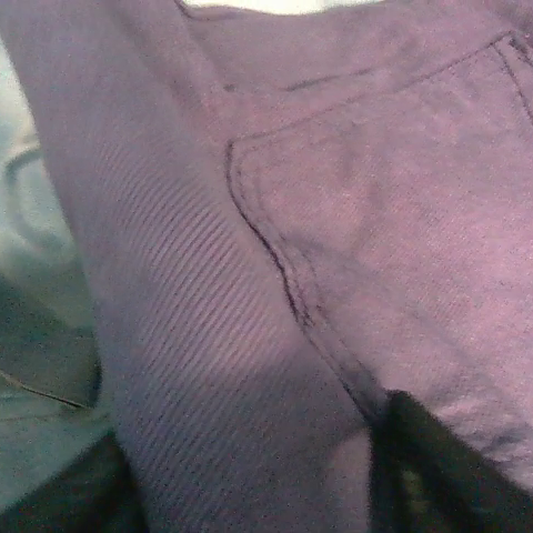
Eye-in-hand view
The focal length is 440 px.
Prompt: Lateral shift needed to align the end effector with the purple garment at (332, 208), in inches?
Response: 0.6 inches to the right

Prompt: From the camera, how far is the purple garment, in inches?
Response: 4.9 inches

